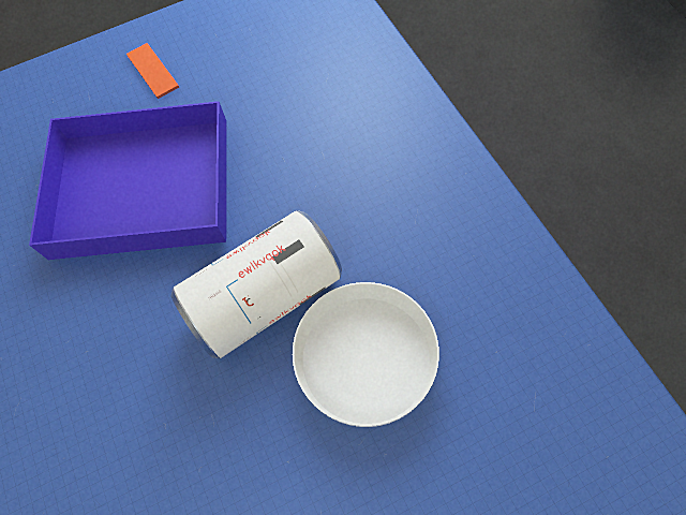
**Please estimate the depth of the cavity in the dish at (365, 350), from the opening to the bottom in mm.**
24

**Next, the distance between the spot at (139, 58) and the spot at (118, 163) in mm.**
132

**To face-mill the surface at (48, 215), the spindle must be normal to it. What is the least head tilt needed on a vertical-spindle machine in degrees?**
90

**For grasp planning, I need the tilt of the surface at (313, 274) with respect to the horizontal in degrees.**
56

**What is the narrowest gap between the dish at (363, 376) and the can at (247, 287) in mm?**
5

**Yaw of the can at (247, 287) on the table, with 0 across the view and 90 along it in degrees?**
35

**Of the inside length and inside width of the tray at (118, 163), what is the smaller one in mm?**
131

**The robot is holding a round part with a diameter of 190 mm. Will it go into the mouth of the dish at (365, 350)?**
no

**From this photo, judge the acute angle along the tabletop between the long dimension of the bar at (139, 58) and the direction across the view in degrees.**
55

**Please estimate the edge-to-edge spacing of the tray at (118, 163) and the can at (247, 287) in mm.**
33

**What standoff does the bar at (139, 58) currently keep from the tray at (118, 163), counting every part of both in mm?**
38

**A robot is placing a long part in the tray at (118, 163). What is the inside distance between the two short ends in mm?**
158

